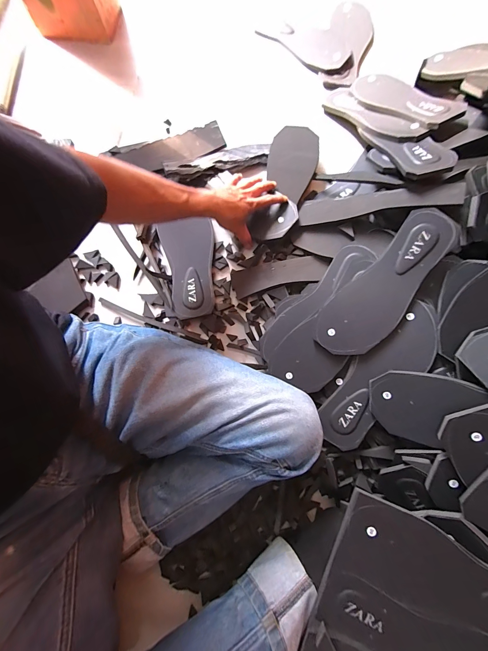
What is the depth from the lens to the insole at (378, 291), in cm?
43.8
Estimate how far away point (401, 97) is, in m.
0.537
